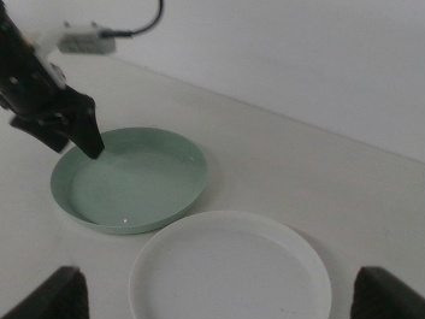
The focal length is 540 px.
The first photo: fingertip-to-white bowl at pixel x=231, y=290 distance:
41.3 cm
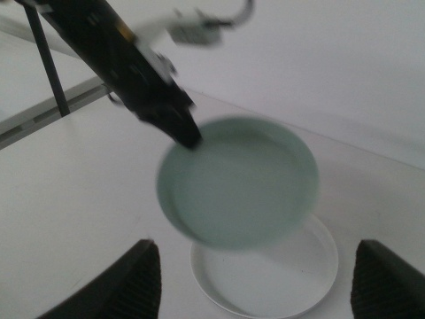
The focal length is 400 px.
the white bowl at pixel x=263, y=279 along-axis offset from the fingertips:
31.0 cm
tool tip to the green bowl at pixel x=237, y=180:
34.7 cm
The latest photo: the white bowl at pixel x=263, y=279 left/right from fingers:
right 2.7 cm
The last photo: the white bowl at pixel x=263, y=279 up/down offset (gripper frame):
down 23.2 cm
